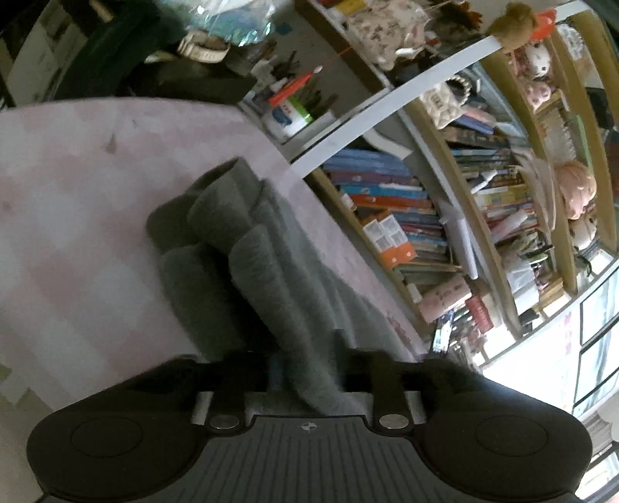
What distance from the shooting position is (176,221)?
0.537ft

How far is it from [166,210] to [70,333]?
0.333 feet

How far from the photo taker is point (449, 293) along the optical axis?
77.7cm

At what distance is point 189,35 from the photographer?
315 mm

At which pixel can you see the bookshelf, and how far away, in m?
(425, 216), 0.751 m

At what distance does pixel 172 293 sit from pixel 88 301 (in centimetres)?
4.9

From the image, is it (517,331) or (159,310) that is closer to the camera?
(159,310)

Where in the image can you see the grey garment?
(247, 247)

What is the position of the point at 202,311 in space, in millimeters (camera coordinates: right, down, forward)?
(-56, 23, 141)

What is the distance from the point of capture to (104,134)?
0.155 metres

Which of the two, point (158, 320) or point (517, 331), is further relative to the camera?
point (517, 331)

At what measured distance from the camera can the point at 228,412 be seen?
62mm

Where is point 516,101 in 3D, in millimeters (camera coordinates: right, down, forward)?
(546, -439, 523)

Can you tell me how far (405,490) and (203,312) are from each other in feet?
0.417

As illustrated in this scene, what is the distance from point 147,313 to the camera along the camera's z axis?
128 millimetres

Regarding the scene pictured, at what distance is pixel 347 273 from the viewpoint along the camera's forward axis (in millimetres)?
504

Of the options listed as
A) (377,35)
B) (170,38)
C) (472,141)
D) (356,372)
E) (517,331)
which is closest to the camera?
(356,372)

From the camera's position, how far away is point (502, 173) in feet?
2.212

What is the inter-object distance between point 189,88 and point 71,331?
389 millimetres
